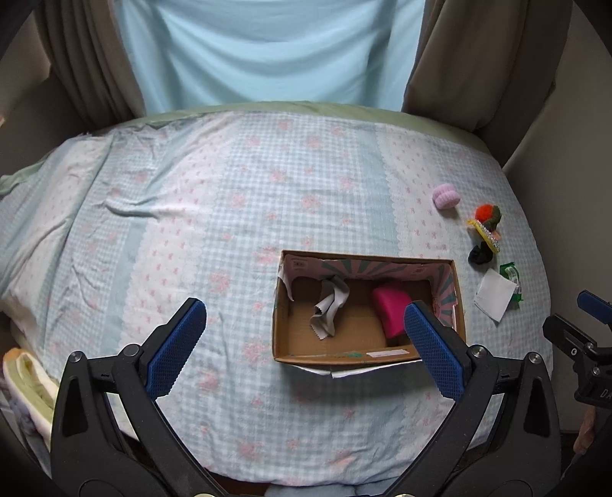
Operator: Depth of the pink fluffy puff @ (446, 196) from the viewer?
Robot: ~509 mm.
Operator: Along the viewing direction, how far away is the grey cloth @ (331, 306)?
Robot: ~388 mm.
Operator: Can you tell how far the black scrunchie @ (480, 255) is from the camera?
Robot: ~452 mm.
Operator: In the actual world, the spot at (171, 181) is how far from the black scrunchie @ (480, 255)?
Robot: ~820 mm.
Operator: I want to know how far the spot at (310, 289) is from the camera.
Robot: ~437 mm.
Operator: Depth of the light blue curtain @ (268, 50) from the viewer?
Robot: ~730 mm.
Operator: Tell me the distance from the viewpoint to the orange-green pompom @ (490, 213).
Robot: ~479 mm.
Operator: please estimate depth for the spot at (142, 337)
Robot: ~371 mm.
